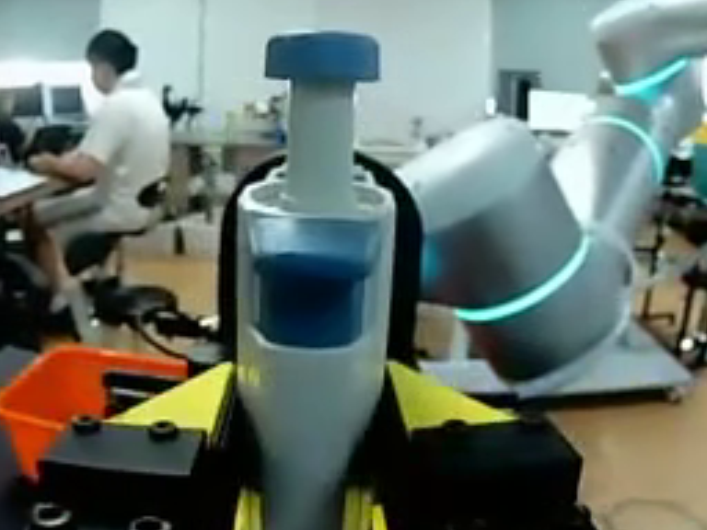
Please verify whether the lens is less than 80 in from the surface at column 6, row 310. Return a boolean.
true
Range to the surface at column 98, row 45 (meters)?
2.183 m
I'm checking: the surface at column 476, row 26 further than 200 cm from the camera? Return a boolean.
true
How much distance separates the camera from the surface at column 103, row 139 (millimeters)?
2224 mm
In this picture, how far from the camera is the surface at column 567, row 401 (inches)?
83.7 in
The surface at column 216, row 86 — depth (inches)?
196.4 in
